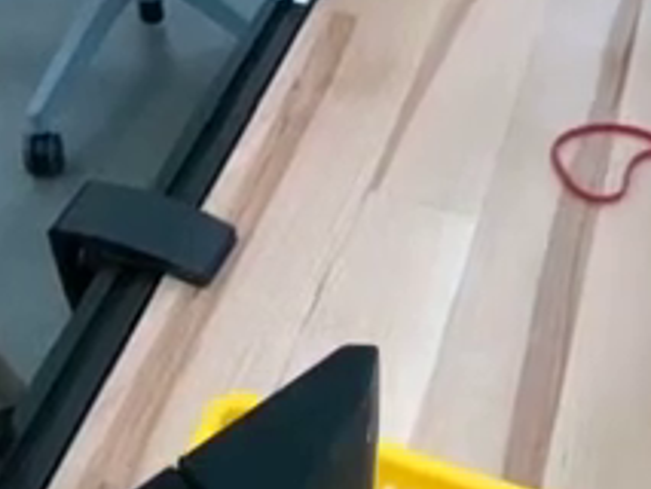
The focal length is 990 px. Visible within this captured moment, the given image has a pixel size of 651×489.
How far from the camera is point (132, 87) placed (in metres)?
1.592

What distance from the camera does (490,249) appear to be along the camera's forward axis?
0.363m

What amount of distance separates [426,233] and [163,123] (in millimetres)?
1219

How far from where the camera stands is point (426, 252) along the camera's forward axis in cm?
36.2

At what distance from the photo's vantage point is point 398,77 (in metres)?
0.418

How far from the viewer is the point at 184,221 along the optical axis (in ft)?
1.175

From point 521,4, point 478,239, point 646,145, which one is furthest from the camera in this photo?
point 521,4

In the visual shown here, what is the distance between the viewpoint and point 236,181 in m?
0.382

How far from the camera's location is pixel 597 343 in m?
0.338

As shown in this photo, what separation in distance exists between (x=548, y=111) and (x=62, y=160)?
1173mm

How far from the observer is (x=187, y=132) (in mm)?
401

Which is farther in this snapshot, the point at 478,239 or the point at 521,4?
the point at 521,4

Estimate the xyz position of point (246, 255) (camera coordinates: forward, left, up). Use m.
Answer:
(0.361, 0.027, -0.004)

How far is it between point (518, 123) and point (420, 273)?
0.089m

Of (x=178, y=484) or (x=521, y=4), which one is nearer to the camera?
(x=178, y=484)

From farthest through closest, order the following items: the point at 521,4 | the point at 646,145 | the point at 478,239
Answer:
the point at 521,4, the point at 646,145, the point at 478,239

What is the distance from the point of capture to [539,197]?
37.8cm

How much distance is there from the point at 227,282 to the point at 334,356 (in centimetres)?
25.3

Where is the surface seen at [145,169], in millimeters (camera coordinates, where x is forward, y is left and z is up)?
(1483, 255, 110)

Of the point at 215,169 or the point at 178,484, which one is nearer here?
the point at 178,484

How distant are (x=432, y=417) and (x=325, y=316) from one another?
2.06 inches

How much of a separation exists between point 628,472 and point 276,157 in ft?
0.578

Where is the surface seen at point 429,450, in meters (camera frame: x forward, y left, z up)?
(0.314, -0.034, -0.065)
